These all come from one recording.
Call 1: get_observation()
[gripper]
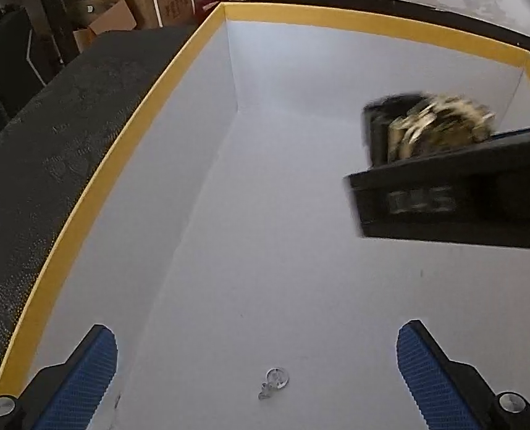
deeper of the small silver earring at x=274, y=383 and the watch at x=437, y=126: small silver earring
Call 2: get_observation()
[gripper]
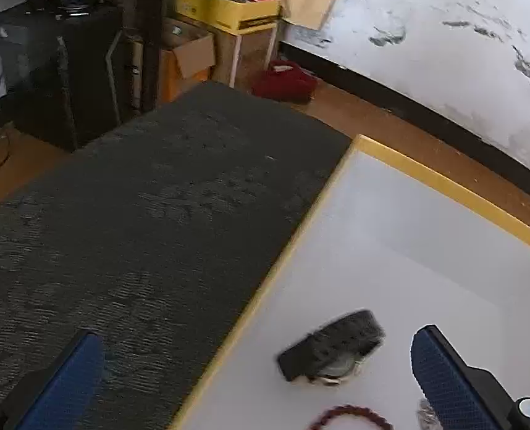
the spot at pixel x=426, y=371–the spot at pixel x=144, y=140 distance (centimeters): 40
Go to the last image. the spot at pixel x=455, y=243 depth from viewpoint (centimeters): 34
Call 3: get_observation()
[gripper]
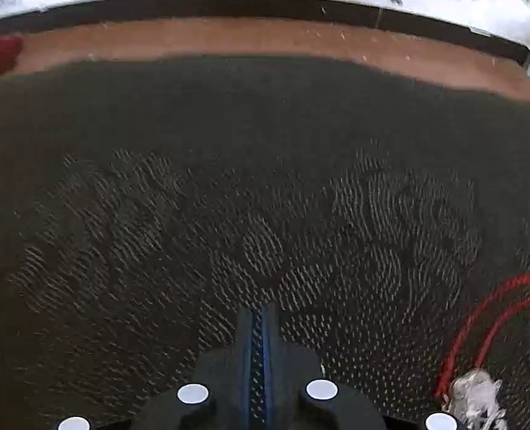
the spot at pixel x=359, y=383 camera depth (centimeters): 14
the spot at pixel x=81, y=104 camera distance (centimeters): 23
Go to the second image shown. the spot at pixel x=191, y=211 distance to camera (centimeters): 37
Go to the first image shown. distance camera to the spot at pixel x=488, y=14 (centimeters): 118
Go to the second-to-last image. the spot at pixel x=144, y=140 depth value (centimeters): 42
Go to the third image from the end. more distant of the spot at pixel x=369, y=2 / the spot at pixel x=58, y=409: spot at pixel x=369, y=2
